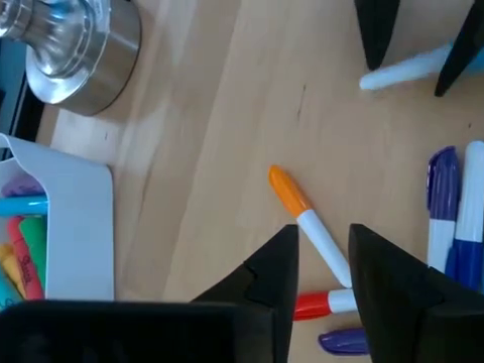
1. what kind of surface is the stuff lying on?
It's a light wood-grain tabletop.
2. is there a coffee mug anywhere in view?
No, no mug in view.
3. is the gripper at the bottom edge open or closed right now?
It's open, with a gap between its two black fingers.
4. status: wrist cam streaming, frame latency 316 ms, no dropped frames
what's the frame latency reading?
316 ms
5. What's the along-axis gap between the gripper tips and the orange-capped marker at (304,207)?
8.6 centimetres.
